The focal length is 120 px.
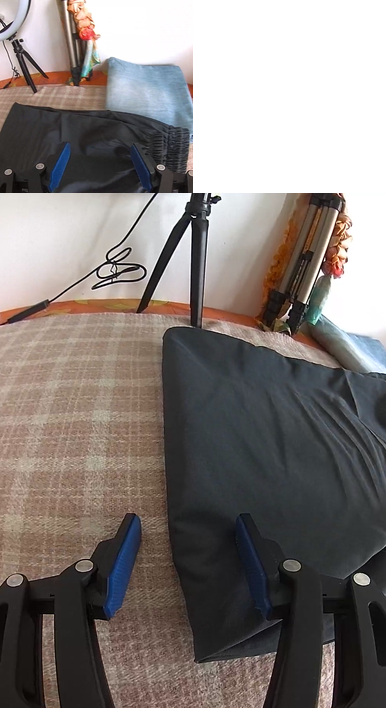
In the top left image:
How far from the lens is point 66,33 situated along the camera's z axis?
254 millimetres

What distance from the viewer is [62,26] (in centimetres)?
30.5

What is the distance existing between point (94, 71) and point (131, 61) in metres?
0.14

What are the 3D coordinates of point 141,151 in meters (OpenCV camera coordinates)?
(0.039, 0.046, 0.085)

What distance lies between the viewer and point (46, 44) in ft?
1.19

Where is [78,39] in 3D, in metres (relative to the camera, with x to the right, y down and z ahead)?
(-0.046, -0.154, 0.280)

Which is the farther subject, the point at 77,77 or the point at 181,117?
the point at 77,77

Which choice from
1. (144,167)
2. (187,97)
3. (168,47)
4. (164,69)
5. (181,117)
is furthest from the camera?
(164,69)

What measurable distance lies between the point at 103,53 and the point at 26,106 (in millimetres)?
306

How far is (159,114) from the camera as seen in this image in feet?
0.78

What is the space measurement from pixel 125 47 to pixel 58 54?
234 mm

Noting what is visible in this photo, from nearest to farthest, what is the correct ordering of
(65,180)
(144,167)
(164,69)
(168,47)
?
(144,167), (65,180), (168,47), (164,69)

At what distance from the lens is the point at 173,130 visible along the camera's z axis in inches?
6.98

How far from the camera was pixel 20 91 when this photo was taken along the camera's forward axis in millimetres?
402

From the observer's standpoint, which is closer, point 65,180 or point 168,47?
point 65,180

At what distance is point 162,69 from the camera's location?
31.9 centimetres

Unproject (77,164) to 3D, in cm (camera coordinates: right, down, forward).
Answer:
(-4.0, 13.6, 20.4)

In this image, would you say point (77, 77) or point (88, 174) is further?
point (77, 77)

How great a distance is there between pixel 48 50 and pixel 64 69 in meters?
0.10

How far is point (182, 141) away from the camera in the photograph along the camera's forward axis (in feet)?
0.50

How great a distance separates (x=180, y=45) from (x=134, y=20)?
0.16 meters

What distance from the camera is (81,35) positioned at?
253mm

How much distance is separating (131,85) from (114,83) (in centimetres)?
4.6
